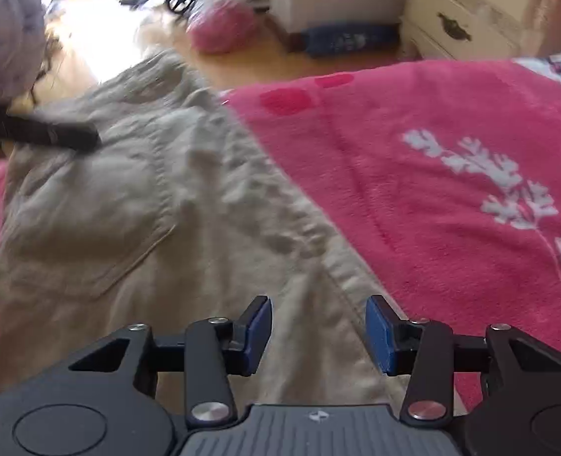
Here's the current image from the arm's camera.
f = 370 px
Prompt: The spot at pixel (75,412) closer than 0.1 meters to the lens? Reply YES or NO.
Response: YES

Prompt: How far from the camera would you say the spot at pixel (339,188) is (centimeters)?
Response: About 25.5 centimeters.

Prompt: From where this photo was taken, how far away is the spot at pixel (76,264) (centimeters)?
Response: Close to 20.2 centimeters.

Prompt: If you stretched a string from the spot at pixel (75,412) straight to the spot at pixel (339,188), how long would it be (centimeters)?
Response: Estimated: 22.6 centimeters.

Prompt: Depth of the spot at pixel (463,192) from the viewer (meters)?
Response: Its depth is about 0.247 meters.

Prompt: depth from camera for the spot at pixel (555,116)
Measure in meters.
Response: About 0.291 meters.

